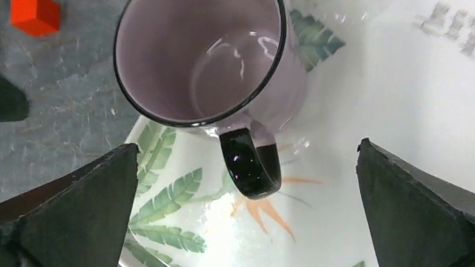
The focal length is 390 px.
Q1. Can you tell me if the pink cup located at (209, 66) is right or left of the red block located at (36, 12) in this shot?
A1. right

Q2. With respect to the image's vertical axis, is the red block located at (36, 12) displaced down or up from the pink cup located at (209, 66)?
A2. up

